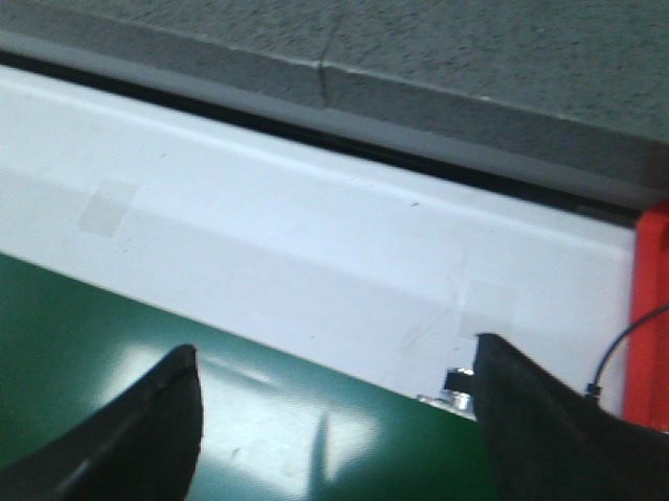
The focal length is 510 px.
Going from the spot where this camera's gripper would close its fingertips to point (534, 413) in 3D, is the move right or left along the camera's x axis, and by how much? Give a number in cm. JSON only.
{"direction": "right", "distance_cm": 3.1}

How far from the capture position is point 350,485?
0.728ft

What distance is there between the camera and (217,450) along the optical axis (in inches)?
9.12

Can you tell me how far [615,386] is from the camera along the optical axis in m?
0.291

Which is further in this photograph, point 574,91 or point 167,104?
point 167,104

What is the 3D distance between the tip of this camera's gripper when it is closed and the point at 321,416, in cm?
12.8

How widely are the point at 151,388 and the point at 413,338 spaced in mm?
243

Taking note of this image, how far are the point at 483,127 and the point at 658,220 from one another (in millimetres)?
119

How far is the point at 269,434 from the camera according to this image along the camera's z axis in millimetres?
233

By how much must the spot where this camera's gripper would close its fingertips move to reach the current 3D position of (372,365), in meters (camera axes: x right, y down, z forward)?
(0.022, 0.045, 0.194)

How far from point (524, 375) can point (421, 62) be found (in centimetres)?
23.7

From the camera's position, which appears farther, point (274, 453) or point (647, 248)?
point (647, 248)

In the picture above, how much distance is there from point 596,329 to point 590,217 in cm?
7.8

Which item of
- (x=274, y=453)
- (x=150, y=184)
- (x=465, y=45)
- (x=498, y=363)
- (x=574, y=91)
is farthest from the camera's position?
(x=150, y=184)

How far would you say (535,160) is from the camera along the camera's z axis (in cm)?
32.0

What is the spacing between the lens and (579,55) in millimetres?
287

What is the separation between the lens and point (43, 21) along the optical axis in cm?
35.8

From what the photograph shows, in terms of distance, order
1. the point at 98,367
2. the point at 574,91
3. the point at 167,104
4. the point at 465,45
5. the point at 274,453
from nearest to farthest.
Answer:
1. the point at 274,453
2. the point at 98,367
3. the point at 574,91
4. the point at 465,45
5. the point at 167,104

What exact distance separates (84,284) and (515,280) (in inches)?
10.03

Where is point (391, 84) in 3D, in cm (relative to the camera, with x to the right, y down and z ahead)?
(3.4, -8.7, 29.1)

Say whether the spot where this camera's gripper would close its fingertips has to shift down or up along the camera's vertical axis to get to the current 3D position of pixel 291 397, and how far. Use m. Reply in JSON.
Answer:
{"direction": "down", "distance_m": 0.042}

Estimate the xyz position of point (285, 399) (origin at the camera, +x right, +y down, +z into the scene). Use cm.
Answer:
(-2.1, 7.4, 23.9)

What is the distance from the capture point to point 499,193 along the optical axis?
14.23 inches

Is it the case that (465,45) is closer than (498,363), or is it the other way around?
(498,363)

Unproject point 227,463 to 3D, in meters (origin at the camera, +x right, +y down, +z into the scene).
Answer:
(-0.046, 0.100, 0.229)

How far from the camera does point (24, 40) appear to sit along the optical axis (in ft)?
1.345

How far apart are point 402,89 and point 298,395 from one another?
17.5 centimetres
